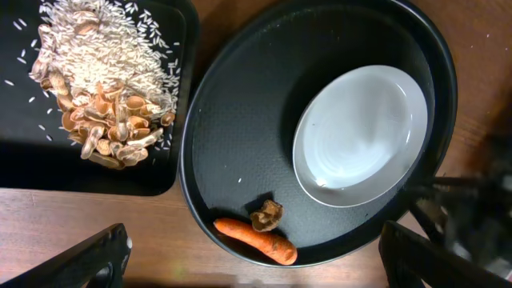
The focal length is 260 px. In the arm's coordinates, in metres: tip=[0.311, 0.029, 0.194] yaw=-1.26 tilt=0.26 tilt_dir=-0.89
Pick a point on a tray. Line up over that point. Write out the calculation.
Tray: at (40, 163)
Where the gripper would land: (211, 111)
Gap right in the picture ≈ -0.168 m
Gap up in the picture ≈ -0.043 m
Picture right, in the arm's axes = (cos(yaw), sin(yaw)) = (cos(-1.26), sin(-1.26)) = (0.306, -0.952)
Picture up, in the arm's axes = (-sin(yaw), cos(yaw)) = (0.952, 0.306)
Move = gap right × picture right + gap up × picture up = -0.168 × (0.306, -0.952) + (-0.043) × (0.952, 0.306) = (-0.092, 0.147) m
Goal = tip + move = (0.311, 0.029) + (-0.092, 0.147) = (0.219, 0.176) m
Length of the move = √((-0.092)² + 0.147²) = 0.173 m
Lined up to begin with (within 0.02 m)? 0.173 ≥ 0.02, so no
